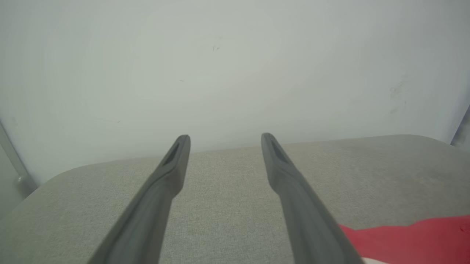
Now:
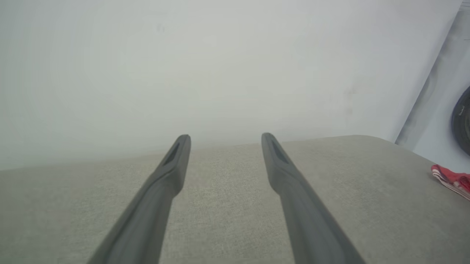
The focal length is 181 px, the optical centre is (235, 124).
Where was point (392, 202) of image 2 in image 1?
[433, 193]
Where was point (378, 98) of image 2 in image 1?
[427, 96]
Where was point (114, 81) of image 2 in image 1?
[181, 92]
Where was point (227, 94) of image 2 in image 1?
[270, 98]
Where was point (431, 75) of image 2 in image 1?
out of view
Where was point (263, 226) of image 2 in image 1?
hidden
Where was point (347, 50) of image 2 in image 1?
[389, 49]
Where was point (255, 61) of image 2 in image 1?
[295, 67]
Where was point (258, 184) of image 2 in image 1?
[304, 173]
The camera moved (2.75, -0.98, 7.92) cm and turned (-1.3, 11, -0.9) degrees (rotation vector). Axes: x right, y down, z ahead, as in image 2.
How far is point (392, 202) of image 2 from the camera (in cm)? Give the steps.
In image 1: (433, 193)
Lens distortion: too large to triangulate
Estimated depth ≈ 29.1 cm
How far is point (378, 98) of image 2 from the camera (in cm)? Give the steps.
In image 1: (427, 96)
Lens distortion: too large to triangulate
Estimated depth ≈ 81.7 cm
